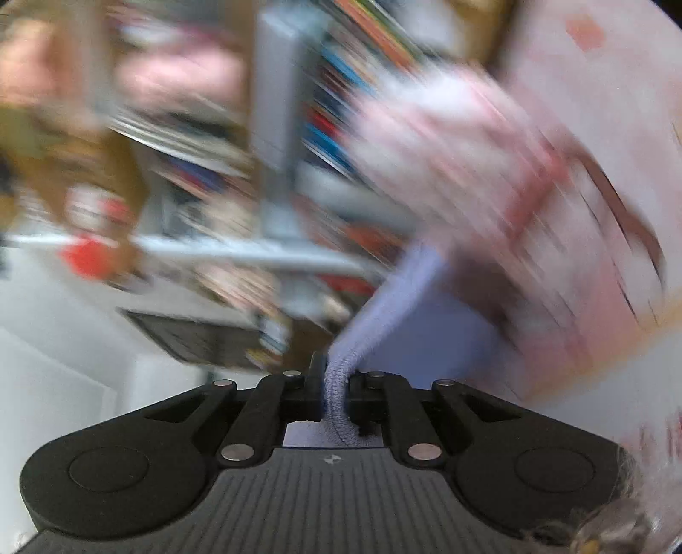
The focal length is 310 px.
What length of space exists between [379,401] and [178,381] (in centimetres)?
319.1

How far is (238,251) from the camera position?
0.66 meters

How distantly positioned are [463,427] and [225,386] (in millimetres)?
65

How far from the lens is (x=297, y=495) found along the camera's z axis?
1.78 inches

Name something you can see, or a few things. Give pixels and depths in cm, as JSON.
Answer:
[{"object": "white wall", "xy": [64, 341], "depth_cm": 175.6}]

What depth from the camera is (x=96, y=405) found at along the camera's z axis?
87.92 inches

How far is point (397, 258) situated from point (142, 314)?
1.91 meters

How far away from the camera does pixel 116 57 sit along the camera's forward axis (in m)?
0.31

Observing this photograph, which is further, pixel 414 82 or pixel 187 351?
pixel 187 351

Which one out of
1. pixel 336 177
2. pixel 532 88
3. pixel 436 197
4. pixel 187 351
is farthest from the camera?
pixel 187 351

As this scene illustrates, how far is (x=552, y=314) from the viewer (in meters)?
0.22

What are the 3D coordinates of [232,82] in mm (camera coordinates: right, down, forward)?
(-125, -258, 334)

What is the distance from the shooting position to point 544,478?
40 millimetres

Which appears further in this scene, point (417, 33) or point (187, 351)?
point (187, 351)

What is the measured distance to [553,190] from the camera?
0.22 meters

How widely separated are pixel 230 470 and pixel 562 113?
1.062 ft

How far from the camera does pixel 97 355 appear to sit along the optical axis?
2164mm

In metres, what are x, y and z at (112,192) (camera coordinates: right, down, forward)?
(-0.469, -0.198, 0.552)
